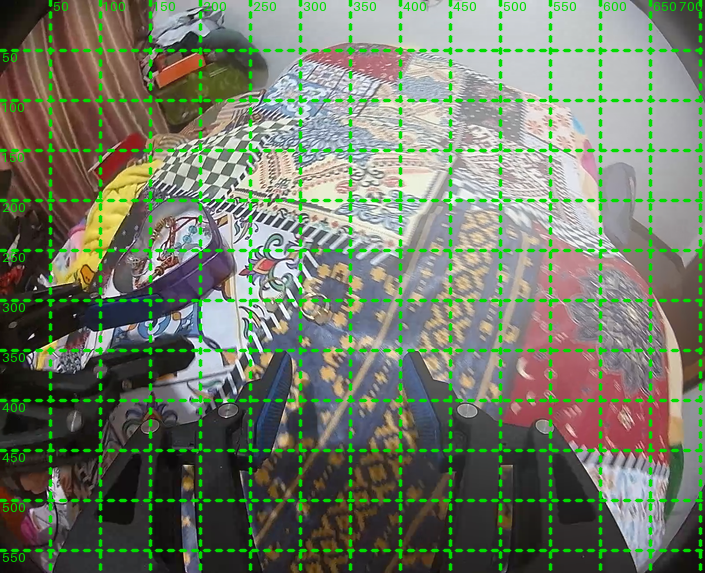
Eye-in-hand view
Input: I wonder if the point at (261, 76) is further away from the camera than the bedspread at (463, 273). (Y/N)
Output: Y.
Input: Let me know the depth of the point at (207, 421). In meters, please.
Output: 0.069 m.
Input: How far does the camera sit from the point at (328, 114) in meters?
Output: 0.448 m.
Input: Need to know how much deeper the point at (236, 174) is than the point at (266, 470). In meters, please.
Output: 0.120 m.
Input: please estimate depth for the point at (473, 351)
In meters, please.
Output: 0.149 m.
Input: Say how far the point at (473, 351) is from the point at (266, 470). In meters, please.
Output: 0.137 m.
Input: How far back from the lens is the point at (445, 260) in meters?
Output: 0.164 m.
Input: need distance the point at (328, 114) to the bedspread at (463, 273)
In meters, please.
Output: 0.452 m.
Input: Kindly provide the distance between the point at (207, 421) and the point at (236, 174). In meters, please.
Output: 0.240 m.
